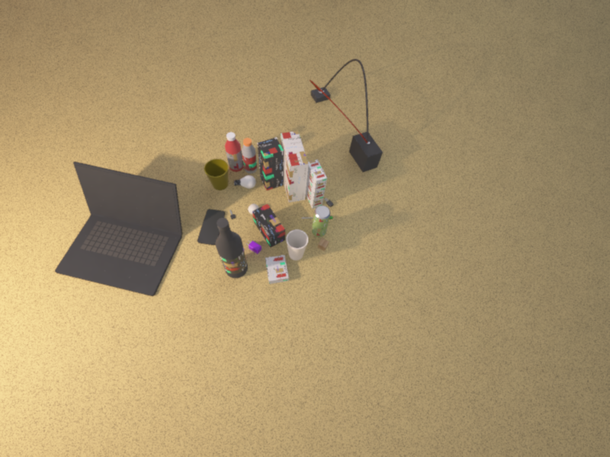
The distance between the lens and the cup at column 216, row 170 is 1.3 metres.
The can at column 320, row 221 lies at roughly 1.1 metres from the camera.
The estimated distance from point column 444, row 124 to the cup at column 216, row 170 is 1.0 metres.
Of point column 208, row 58 and the phone at column 210, row 227, the more remote from the camera is point column 208, row 58.
Comparing point column 444, row 124 with point column 7, row 273, the object at greater depth is point column 444, row 124.
The camera sees point column 156, row 223 at a depth of 1.1 metres.
